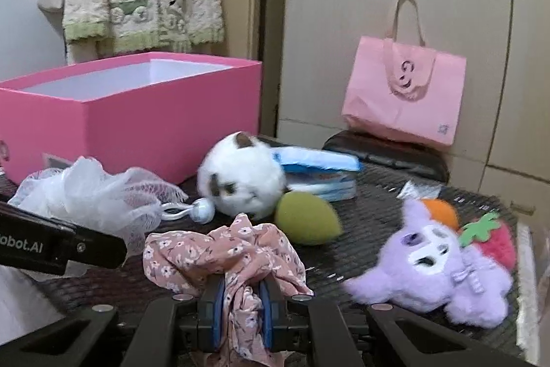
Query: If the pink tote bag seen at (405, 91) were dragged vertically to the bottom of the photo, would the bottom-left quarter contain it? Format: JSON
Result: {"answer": "no"}
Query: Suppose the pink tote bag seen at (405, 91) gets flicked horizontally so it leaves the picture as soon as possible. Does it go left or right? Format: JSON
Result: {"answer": "right"}
